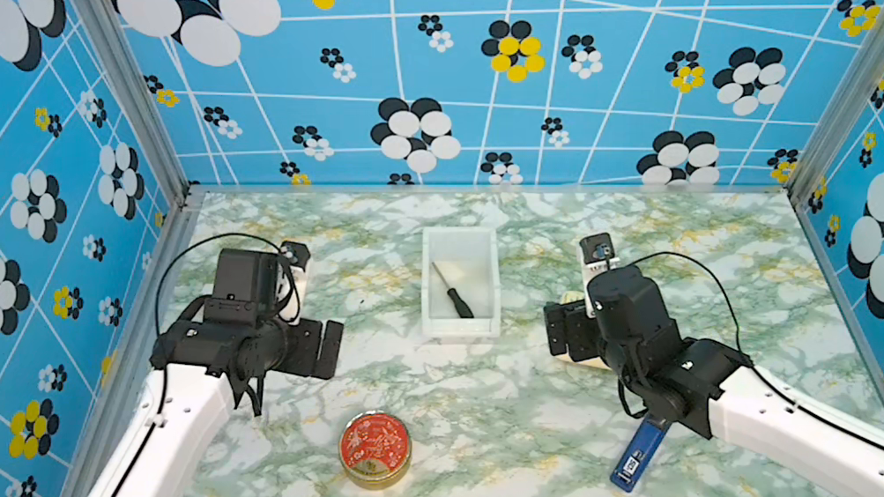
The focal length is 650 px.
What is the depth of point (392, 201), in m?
1.21
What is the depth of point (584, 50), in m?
1.05
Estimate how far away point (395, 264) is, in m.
1.12
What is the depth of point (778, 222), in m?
1.17
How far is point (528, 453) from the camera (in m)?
0.91
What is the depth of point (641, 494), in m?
0.87
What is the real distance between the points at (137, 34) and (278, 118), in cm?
25.1
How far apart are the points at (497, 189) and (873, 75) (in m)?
0.64
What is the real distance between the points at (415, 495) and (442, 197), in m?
0.55
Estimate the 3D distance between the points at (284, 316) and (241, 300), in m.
0.10
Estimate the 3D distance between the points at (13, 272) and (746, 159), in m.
1.19
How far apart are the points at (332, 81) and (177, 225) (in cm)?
41.0
